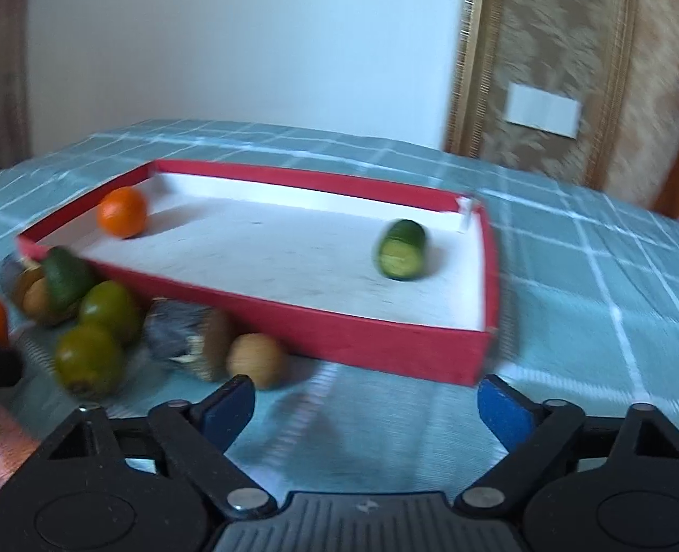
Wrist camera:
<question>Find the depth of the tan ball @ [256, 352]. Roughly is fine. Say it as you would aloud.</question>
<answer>One hundred seventy millimetres.</answer>
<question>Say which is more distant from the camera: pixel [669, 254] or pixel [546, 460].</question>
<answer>Pixel [669, 254].</answer>
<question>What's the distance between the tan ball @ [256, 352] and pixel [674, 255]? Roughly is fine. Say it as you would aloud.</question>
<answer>Four hundred ninety-three millimetres.</answer>
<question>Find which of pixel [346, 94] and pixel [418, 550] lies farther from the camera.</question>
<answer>Pixel [346, 94].</answer>
